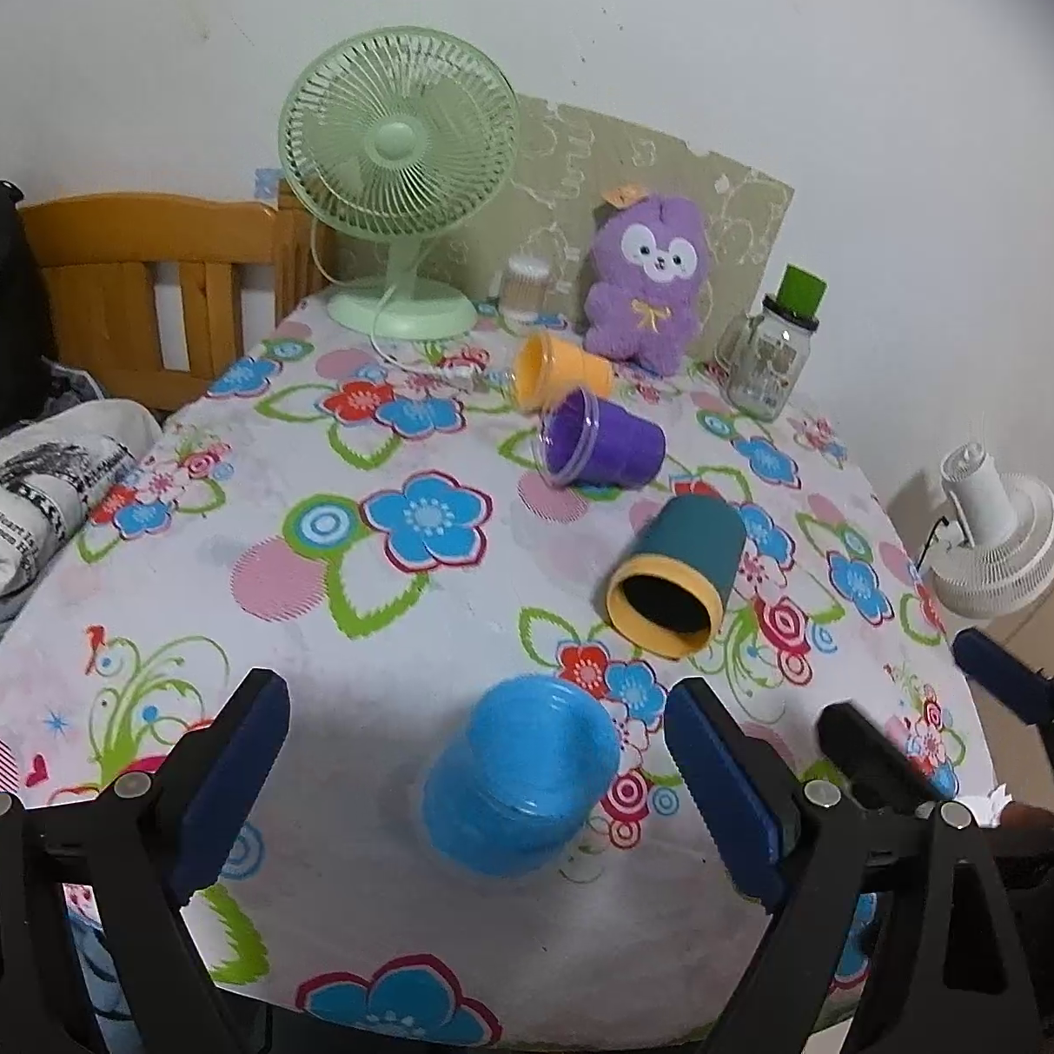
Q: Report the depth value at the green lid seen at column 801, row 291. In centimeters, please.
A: 46 cm
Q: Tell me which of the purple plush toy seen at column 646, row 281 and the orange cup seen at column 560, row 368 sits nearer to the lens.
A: the orange cup
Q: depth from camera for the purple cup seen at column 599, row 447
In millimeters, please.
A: 355 mm
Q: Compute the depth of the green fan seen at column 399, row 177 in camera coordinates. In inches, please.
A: 15 in
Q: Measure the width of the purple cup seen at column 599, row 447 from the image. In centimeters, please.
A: 7 cm
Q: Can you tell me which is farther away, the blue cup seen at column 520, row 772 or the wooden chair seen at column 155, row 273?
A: the wooden chair
